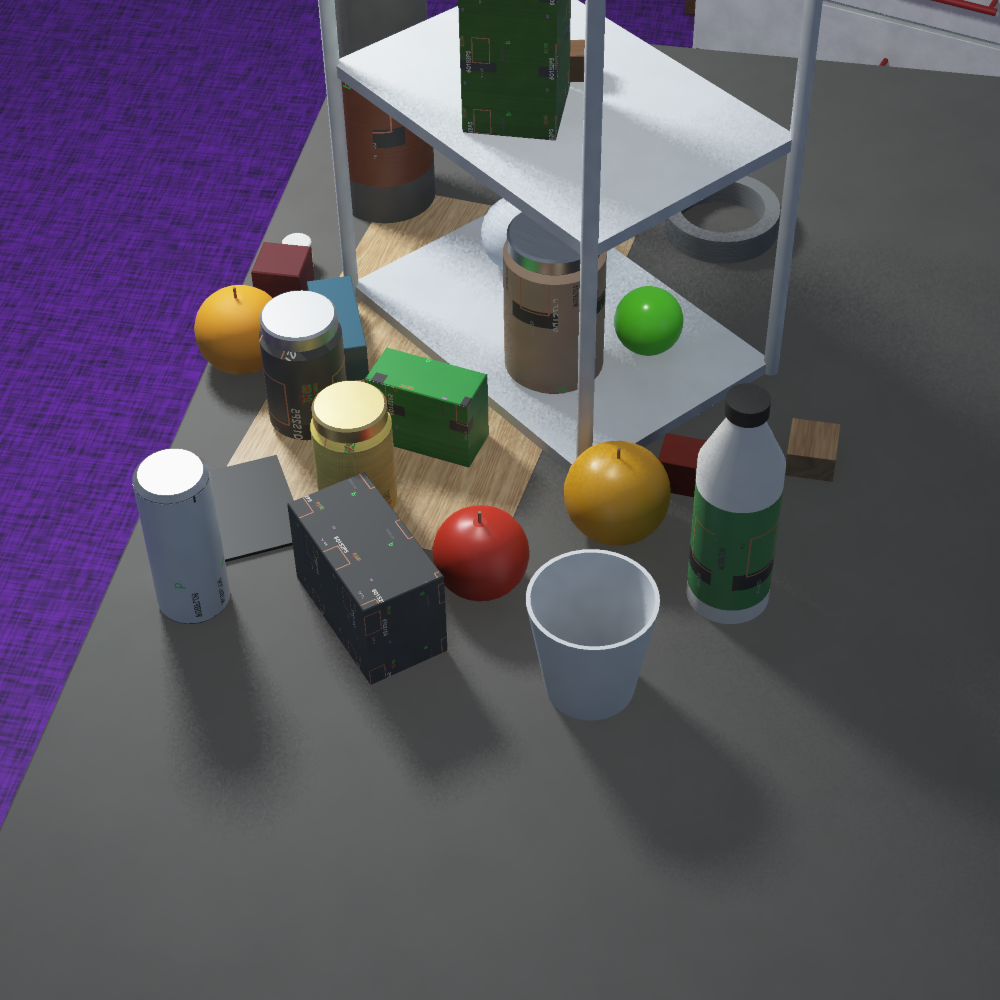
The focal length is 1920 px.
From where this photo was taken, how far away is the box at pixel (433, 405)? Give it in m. Estimated at 1.48 m.
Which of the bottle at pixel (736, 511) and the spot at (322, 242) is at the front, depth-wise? Going with the bottle at pixel (736, 511).
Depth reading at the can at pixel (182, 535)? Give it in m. The depth is 1.33 m.
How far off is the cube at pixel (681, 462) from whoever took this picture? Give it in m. It's 1.47 m away.
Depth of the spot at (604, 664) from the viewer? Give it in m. Estimated at 1.28 m.
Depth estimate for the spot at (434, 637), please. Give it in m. 1.36 m, roughly.
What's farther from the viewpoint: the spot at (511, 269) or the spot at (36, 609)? The spot at (36, 609), by depth.
